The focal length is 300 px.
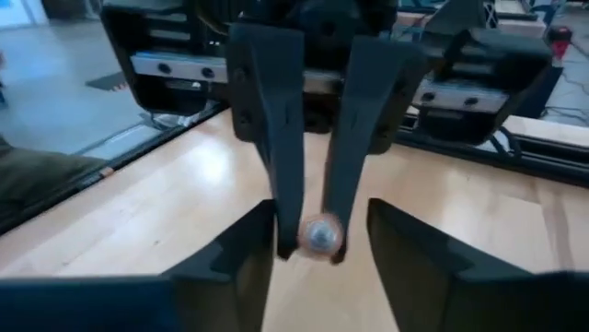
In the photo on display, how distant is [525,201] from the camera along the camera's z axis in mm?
326

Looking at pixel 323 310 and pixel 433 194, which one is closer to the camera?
pixel 323 310

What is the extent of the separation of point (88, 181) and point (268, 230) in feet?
1.14

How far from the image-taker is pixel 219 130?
467 mm

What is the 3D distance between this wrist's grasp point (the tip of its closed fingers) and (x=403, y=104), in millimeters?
60

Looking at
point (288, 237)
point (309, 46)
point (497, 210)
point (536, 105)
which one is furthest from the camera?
point (536, 105)

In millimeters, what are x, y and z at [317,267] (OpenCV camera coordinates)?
(21, 87, 257)

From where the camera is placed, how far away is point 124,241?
0.28 meters

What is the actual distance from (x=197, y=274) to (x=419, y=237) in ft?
0.17

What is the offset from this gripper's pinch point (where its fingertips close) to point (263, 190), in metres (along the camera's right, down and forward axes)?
(-0.046, 0.009, 0.236)

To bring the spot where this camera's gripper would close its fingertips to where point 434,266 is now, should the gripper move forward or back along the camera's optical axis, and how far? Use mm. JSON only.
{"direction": "back", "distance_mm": 42}

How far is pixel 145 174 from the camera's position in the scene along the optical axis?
37.1cm

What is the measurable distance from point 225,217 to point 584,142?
499 millimetres

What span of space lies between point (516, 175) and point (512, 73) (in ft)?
1.01

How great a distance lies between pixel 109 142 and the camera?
1935 mm

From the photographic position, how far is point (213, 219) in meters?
0.30

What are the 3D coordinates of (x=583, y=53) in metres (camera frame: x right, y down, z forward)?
(3.168, -1.225, 3.227)

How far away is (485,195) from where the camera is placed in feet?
1.09

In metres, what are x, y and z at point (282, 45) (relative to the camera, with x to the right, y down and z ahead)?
(-0.004, -0.044, 0.108)

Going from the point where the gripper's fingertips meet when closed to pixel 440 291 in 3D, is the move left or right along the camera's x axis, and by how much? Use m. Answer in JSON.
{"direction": "right", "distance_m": 0.022}

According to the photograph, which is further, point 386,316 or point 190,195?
point 190,195

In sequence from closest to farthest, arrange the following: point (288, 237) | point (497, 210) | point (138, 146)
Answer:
1. point (288, 237)
2. point (497, 210)
3. point (138, 146)

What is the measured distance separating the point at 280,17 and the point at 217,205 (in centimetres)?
23.4

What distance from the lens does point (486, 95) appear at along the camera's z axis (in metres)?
0.13

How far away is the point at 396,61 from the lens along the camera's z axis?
11.0 cm

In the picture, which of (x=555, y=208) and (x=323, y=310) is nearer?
(x=323, y=310)

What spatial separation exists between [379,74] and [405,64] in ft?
0.04
